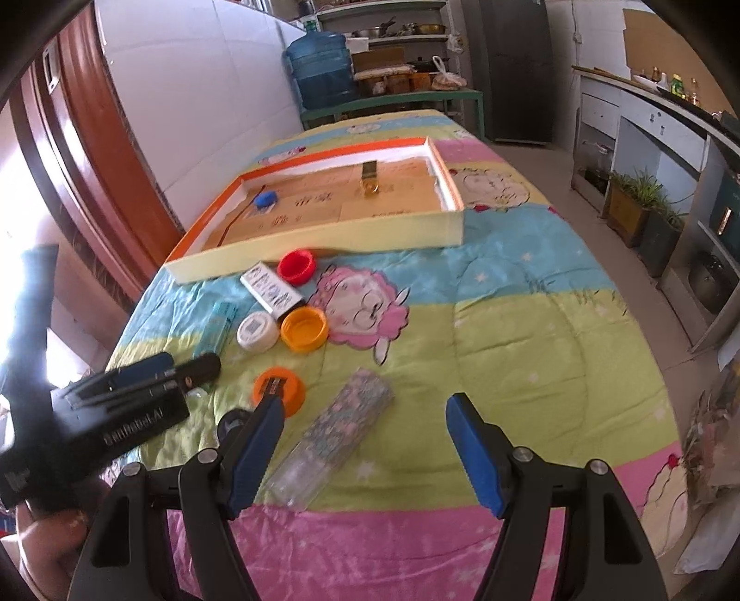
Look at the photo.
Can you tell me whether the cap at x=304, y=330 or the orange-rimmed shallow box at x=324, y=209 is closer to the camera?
the cap
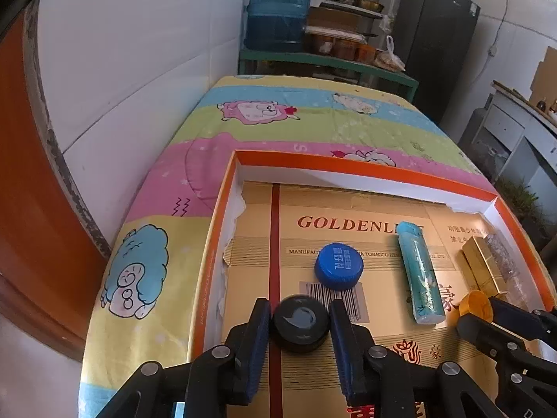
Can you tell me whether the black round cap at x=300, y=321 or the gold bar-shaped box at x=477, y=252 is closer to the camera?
the black round cap
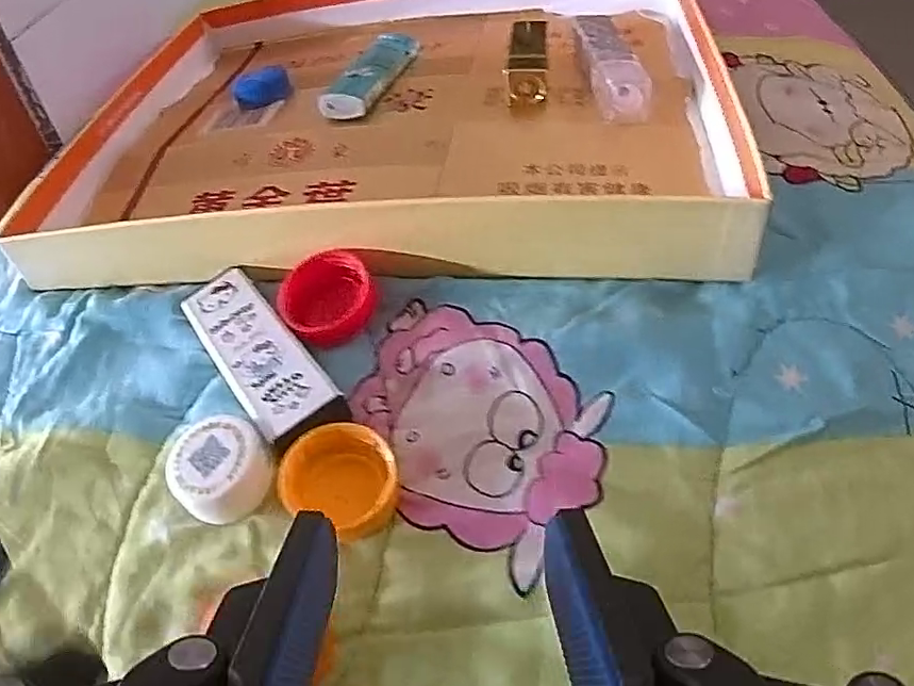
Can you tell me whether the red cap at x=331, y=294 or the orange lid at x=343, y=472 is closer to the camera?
the orange lid
